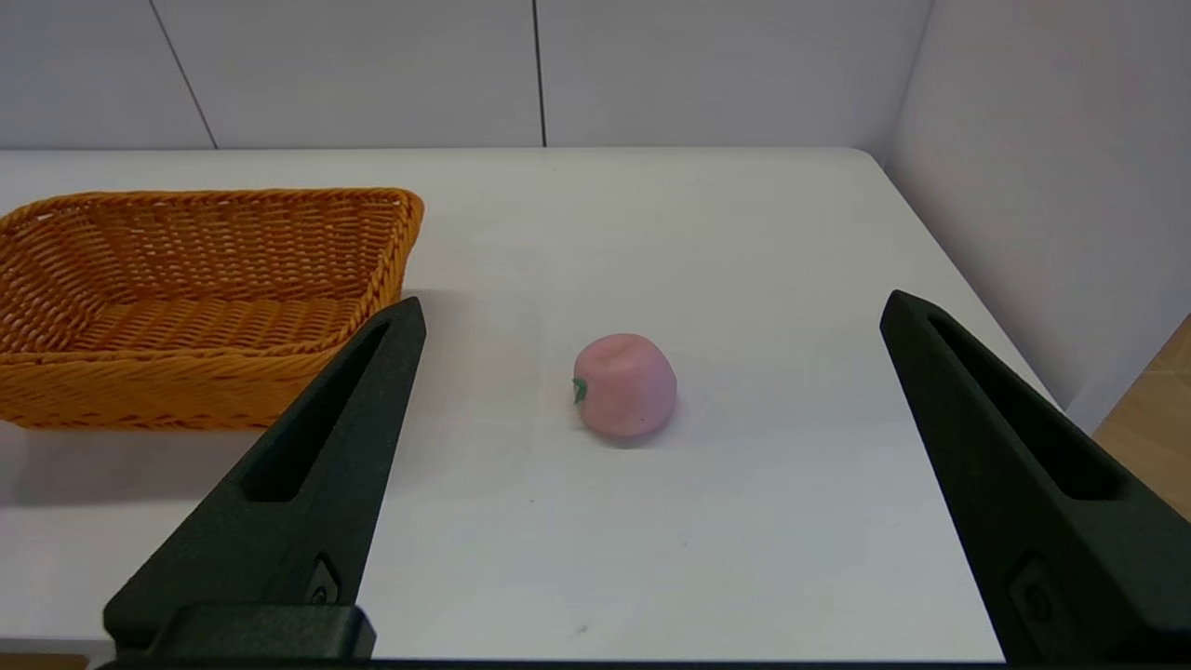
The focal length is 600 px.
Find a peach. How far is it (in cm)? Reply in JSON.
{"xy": [623, 384], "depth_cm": 32.5}
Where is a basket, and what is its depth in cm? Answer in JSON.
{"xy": [185, 199], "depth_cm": 42.3}
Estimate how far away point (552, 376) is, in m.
0.395
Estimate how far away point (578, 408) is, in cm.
34.7
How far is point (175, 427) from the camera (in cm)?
36.0
